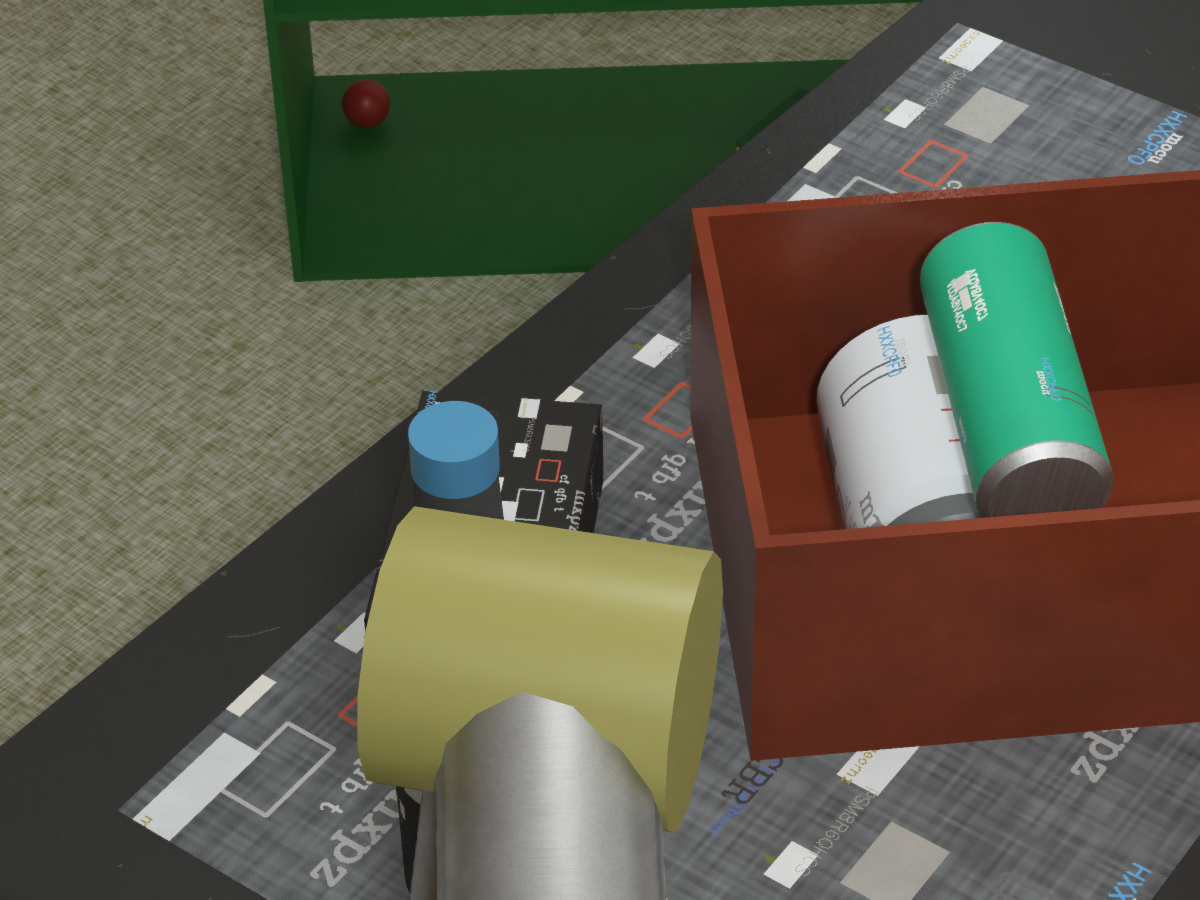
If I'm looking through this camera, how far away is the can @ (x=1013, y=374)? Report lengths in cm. 121 cm
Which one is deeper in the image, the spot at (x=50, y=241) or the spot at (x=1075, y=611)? the spot at (x=50, y=241)
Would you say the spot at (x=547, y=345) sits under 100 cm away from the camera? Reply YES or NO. NO
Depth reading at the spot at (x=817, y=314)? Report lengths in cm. 135 cm
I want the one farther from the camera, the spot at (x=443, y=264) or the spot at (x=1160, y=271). the spot at (x=443, y=264)
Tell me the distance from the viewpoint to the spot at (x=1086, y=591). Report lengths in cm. 120 cm
